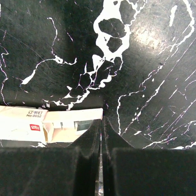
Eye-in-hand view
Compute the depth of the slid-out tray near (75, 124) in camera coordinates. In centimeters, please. It's 15.3 cm away.
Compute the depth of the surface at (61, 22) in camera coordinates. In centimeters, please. It's 9.8 cm away.
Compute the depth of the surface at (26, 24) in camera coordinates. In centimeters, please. It's 9.9 cm away.
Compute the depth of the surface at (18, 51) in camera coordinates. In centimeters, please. It's 11.1 cm away.
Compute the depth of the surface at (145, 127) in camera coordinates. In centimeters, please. It's 16.2 cm away.
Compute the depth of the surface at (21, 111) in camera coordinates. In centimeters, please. It's 14.1 cm away.
